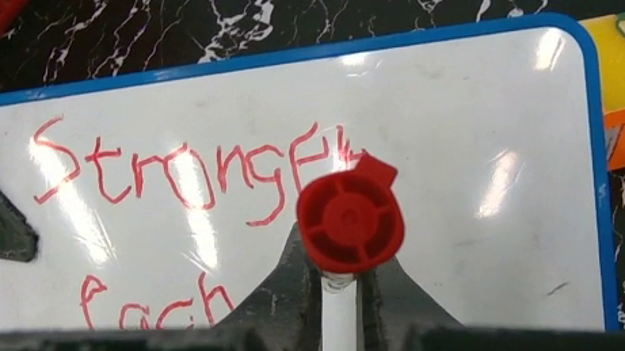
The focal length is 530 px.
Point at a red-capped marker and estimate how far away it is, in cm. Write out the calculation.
Pixel: (349, 214)
Edge pixels: (343, 172), (357, 273)
Size in pixels = √((357 − 343)² + (273 − 172)²) = 102 px
Physical size ≈ 1.5 cm
Depth = focal length × physical size / size in pixels = 530 × 1.5 / 102 = 7.8 cm
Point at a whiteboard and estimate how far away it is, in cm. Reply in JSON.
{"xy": [156, 180], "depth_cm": 24.2}
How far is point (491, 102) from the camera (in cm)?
22.4
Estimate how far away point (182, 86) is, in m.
0.23
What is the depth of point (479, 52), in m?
0.22
